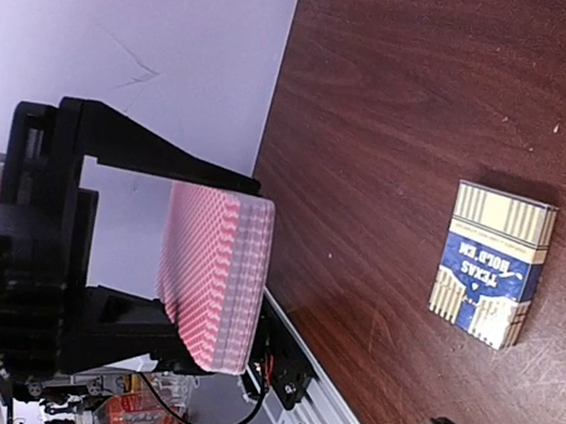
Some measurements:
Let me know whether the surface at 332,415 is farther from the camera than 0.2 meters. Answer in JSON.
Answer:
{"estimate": true}
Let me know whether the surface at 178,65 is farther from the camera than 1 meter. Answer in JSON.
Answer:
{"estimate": false}
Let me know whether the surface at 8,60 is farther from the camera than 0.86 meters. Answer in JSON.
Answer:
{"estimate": false}
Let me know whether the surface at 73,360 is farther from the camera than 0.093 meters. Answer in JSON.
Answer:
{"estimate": true}
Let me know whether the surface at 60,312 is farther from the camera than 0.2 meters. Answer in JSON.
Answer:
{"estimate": false}
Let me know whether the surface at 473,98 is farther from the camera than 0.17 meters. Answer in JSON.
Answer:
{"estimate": true}
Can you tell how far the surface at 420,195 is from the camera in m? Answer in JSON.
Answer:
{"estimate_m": 0.317}
